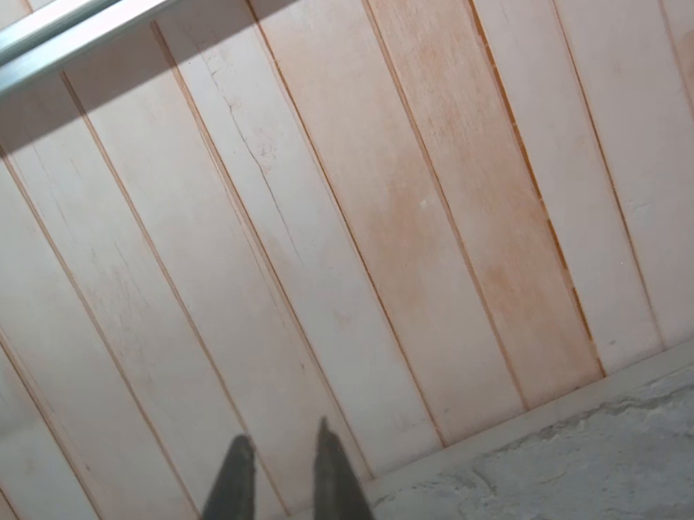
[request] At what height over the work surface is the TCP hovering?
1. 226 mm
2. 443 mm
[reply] 1.
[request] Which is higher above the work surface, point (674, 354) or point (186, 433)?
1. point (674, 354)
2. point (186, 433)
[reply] 2.
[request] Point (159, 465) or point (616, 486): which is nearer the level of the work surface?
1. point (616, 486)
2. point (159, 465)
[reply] 1.
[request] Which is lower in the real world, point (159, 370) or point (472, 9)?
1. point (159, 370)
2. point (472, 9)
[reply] 1.
